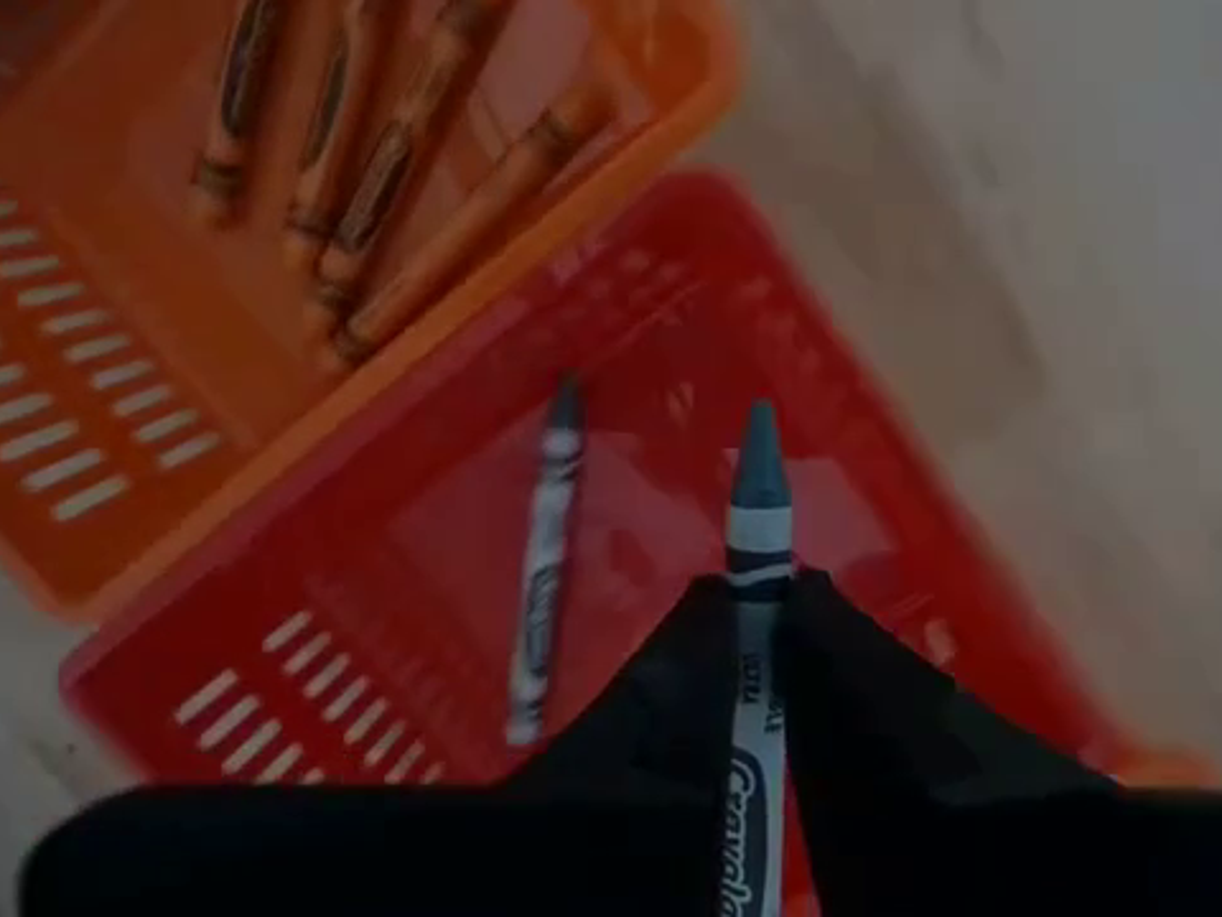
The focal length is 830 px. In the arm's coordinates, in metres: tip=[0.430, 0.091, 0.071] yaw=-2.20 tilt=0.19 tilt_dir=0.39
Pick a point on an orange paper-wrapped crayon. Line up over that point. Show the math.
Orange paper-wrapped crayon: pixel (571, 123)
Going straight down, the gripper lands at: (783, 460)
Offset right in the image ~ -0.043 m
Offset up in the image ~ 0.068 m
Image right, in the arm's axes = (cos(yaw), sin(yaw)) = (cos(-2.20), sin(-2.20)) = (-0.589, -0.808)
Image up, in the arm's axes = (-sin(yaw), cos(yaw)) = (0.808, -0.589)
Move = offset right * image right + offset up * image up = -0.043 * (-0.589, -0.808) + 0.068 * (0.808, -0.589) = (0.080, -0.005) m
Goal = tip + move = (0.430, 0.091) + (0.080, -0.005) = (0.510, 0.086) m
Distance to move = sqrt(0.080**2 + (-0.005)**2) = 0.080 m
Lined up to begin with (within 0.02 m)? 0.080 >= 0.02, so no
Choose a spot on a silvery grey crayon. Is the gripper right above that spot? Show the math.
Silvery grey crayon: pixel (563, 429)
Going straight down, the gripper lands at: (783, 460)
Offset right in the image ~ -0.046 m
Offset up in the image ~ 0.006 m
Image right, in the arm's axes = (cos(yaw), sin(yaw)) = (cos(-2.20), sin(-2.20)) = (-0.589, -0.808)
Image up, in the arm's axes = (-sin(yaw), cos(yaw)) = (0.808, -0.589)
Move = offset right * image right + offset up * image up = -0.046 * (-0.589, -0.808) + 0.006 * (0.808, -0.589) = (0.032, 0.034) m
Goal = tip + move = (0.430, 0.091) + (0.032, 0.034) = (0.462, 0.125) m
Distance to move = sqrt(0.032**2 + 0.034**2) = 0.047 m
Lined up (within 0.02 m)? 0.047 >= 0.02, so no
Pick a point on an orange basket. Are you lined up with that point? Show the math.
Orange basket: pixel (90, 380)
Going straight down, the gripper lands at: (783, 460)
Offset right in the image ~ -0.144 m
Offset up in the image ~ 0.018 m
Image right, in the arm's axes = (cos(yaw), sin(yaw)) = (cos(-2.20), sin(-2.20)) = (-0.589, -0.808)
Image up, in the arm's axes = (-sin(yaw), cos(yaw)) = (0.808, -0.589)
Move = offset right * image right + offset up * image up = -0.144 * (-0.589, -0.808) + 0.018 * (0.808, -0.589) = (0.099, 0.106) m
Goal = tip + move = (0.430, 0.091) + (0.099, 0.106) = (0.529, 0.197) m
Distance to move = sqrt(0.099**2 + 0.106**2) = 0.145 m
Lined up (within 0.02 m)? 0.145 >= 0.02, so no
